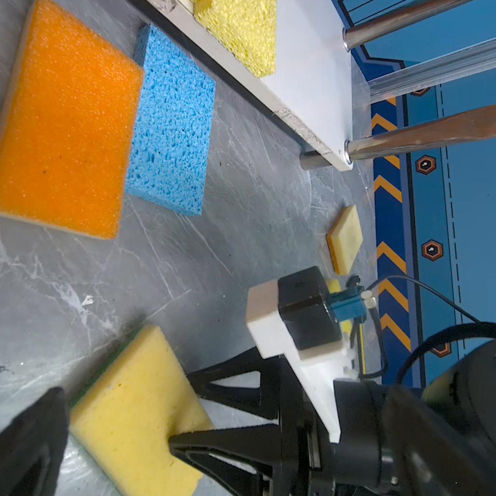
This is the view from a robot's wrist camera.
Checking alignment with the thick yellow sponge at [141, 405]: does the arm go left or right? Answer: left
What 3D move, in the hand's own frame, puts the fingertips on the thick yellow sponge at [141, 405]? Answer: left: 0.053 m, then down: 0.103 m, then forward: 0.074 m
